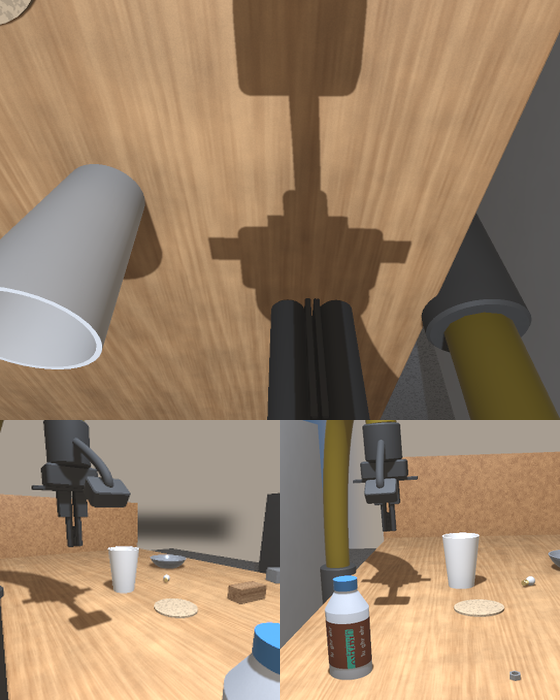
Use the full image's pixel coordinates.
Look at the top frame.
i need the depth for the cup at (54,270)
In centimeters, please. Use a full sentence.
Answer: From the lens, the cup at (54,270) is about 18.6 cm away.
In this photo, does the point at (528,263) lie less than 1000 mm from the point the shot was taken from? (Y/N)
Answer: Y
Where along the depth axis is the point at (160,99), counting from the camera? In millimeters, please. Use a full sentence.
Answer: In camera coordinates, the point at (160,99) has a depth of 224 mm.
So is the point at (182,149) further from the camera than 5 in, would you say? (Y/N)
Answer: Y
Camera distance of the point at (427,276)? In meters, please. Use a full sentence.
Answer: Along the camera's viewing axis, the point at (427,276) is 0.326 m out.
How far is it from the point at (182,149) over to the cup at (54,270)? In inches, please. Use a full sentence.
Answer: The estimated distance from the cup at (54,270) to the point at (182,149) is 4.1 in.
